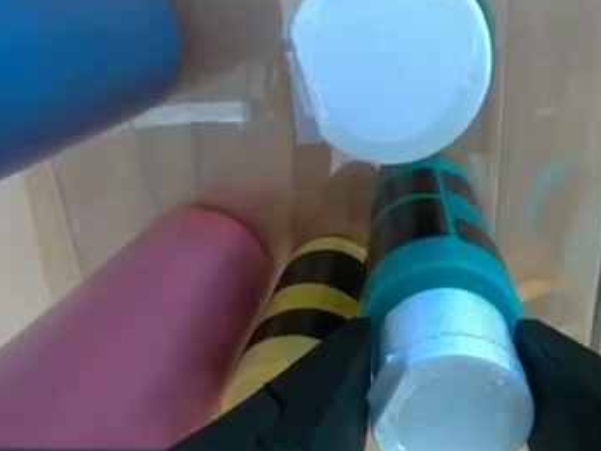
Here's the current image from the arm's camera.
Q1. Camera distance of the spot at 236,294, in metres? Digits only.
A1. 0.165

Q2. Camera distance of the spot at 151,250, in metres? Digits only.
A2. 0.164

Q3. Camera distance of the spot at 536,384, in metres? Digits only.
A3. 0.086

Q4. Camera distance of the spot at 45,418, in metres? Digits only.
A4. 0.103

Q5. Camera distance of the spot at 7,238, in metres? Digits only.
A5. 0.212

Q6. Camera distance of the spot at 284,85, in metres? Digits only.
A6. 0.176

